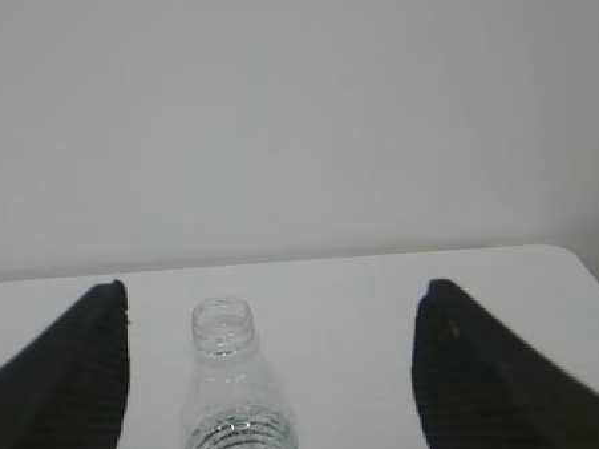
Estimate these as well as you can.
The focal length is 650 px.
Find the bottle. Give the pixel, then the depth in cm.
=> (238,405), 32.0 centimetres
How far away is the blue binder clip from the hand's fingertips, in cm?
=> not in the image
